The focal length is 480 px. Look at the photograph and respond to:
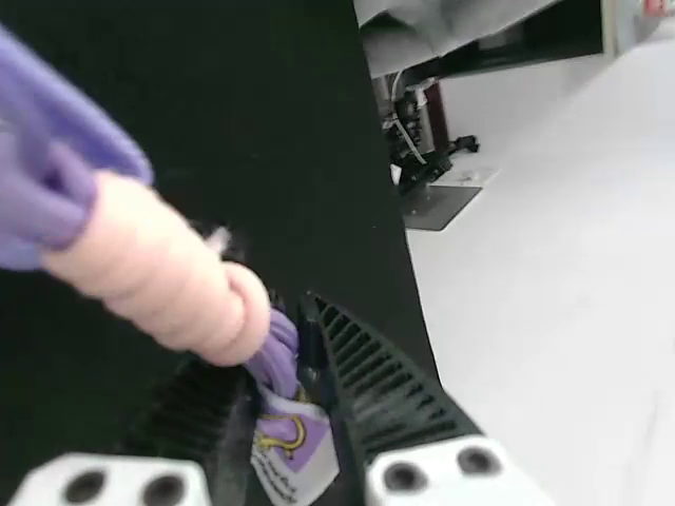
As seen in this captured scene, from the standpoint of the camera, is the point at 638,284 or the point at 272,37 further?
the point at 638,284

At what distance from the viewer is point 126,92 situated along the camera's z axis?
313mm

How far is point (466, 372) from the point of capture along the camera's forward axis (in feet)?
2.708

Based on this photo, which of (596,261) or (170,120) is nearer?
(170,120)

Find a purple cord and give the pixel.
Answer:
(47, 179)

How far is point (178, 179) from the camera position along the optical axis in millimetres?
344

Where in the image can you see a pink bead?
[170, 286]

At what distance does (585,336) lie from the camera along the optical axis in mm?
802

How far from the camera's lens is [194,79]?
1.139ft

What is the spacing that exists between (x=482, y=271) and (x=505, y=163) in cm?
65.8

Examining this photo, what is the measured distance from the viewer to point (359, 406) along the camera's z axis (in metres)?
0.095

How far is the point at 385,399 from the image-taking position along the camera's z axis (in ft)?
0.317

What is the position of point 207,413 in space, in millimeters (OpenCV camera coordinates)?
(-24, 32, 93)

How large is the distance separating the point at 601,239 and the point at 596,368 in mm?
396

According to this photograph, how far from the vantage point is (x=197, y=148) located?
0.353 meters

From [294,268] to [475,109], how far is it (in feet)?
5.528

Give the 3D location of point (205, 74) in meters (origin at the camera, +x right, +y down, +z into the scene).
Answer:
(-0.093, -0.128, 0.353)

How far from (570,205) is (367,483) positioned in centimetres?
128.8

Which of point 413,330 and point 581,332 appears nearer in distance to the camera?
point 413,330
